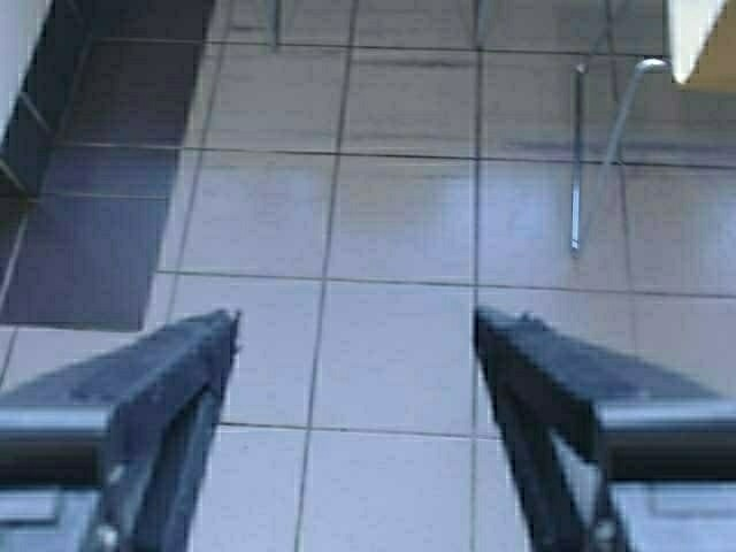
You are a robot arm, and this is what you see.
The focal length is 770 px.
Q: Does the surface at (331, 460) lie farther from the camera than the surface at (421, 78)? Reply YES or NO.
A: NO
Q: Camera distance of the chrome chair leg at (579, 150)? No need to be exact. Answer in a sentence.
A: The distance between the lens and the chrome chair leg at (579, 150) is 1.5 m.
Q: What is the distance between the camera and the surface at (657, 166)? No need to be exact. Answer in a sentence.
A: The range from the camera to the surface at (657, 166) is 1.5 m.
Q: How far off is the surface at (353, 360) from whoever took this picture? No need to be exact. Answer in a sentence.
A: Measured from the camera, the surface at (353, 360) is 1.4 m away.
Q: What is the true 3D distance from the surface at (331, 460) to the chrome chair leg at (579, 150)? No need to be exact. Answer in a sentence.
A: As the crow flies, the surface at (331, 460) to the chrome chair leg at (579, 150) is 0.8 m.
Q: distance from the surface at (184, 306) to the surface at (421, 78)? No need to be exact. Answer in a sentence.
A: The distance of the surface at (184, 306) from the surface at (421, 78) is about 0.7 m.
